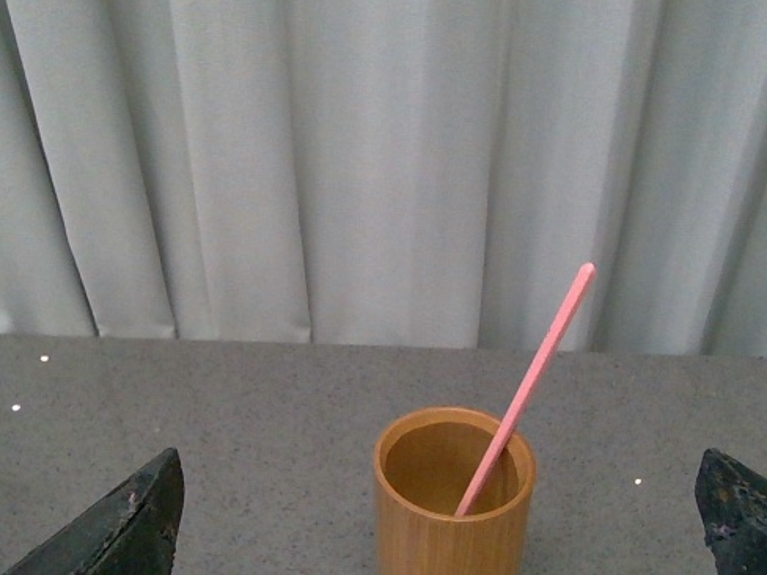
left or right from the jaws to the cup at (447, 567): right
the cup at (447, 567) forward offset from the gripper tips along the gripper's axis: 12.6 centimetres
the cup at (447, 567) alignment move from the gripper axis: 2.6 centimetres right, 18.2 centimetres down
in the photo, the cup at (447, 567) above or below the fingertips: below
